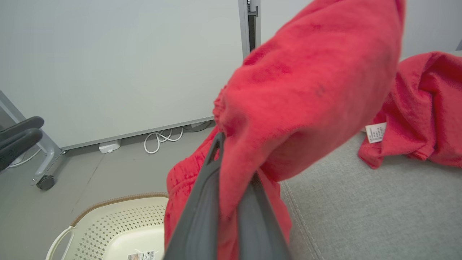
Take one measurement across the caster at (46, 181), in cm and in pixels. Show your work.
Physical span ≈ 6.8 cm
Edges: (40, 189), (52, 176)
Apparent span = √((52 − 40)² + (189 − 176)²) = 18 px
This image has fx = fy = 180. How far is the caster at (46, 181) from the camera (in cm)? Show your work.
Distance = focal length × physical span ÷ apparent span = 180 × 6.8 ÷ 18 = 68.0 cm
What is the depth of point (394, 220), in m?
0.171
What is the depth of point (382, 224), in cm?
17.2
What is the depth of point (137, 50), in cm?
62.5
